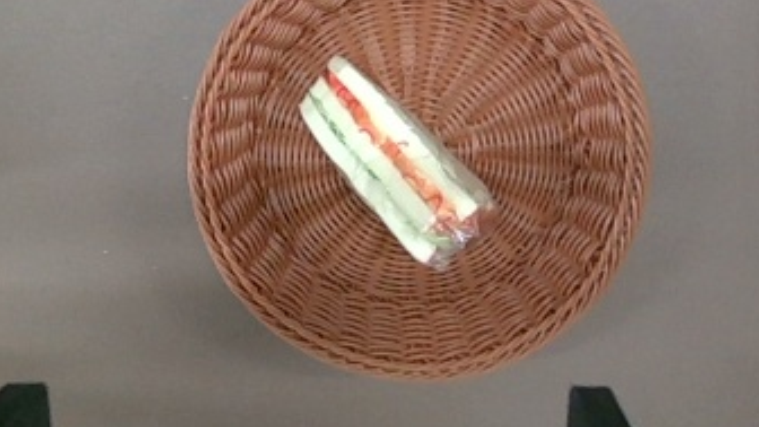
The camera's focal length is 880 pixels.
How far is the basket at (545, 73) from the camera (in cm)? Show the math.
Physical span ≈ 28.9 cm
Edges: (190, 152), (647, 152)
Span in the image = 647 - 190 = 457 px
Distance = focal length · physical span / span in the image = 880 · 28.9 / 457 = 55.6 cm
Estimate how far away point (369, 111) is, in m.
0.534
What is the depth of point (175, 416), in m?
0.636
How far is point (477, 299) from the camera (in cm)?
60.6
